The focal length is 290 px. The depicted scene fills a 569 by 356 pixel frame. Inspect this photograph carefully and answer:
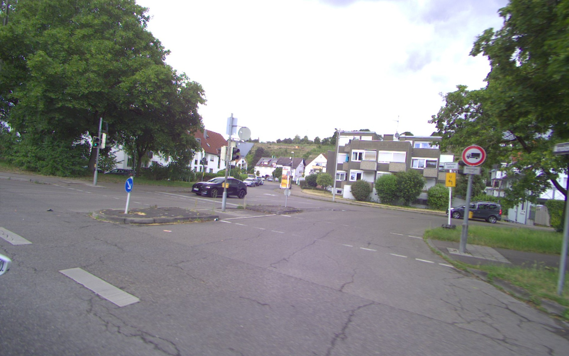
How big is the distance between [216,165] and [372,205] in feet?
142

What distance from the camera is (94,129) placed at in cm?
1860

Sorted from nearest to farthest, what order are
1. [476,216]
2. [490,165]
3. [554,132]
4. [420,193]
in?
[554,132] → [490,165] → [476,216] → [420,193]

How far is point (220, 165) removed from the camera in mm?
68038

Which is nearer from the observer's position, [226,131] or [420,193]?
[226,131]

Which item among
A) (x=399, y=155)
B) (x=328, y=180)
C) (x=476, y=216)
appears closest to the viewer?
(x=476, y=216)

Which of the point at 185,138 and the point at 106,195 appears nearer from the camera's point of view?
the point at 106,195

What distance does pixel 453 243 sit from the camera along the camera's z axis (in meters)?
10.3

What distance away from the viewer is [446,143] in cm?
1833

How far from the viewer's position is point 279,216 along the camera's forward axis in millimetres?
13317

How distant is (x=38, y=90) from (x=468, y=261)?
66.0 ft

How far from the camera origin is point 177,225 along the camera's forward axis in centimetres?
842

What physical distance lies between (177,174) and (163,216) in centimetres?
1968

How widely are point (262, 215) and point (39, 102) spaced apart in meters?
13.6

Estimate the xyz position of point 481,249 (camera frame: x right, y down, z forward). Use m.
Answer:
(6.45, 2.00, 9.66)

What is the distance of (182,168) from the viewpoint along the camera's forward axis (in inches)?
1084

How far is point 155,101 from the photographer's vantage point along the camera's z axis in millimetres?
17901

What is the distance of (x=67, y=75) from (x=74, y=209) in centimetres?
1101

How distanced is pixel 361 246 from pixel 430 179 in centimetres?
3895

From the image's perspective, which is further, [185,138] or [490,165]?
[185,138]

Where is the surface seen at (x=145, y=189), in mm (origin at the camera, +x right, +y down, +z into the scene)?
(-9346, 222, 19439)

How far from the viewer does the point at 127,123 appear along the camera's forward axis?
1969 centimetres

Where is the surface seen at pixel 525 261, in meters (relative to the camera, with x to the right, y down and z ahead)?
(6.70, 2.04, 8.17)
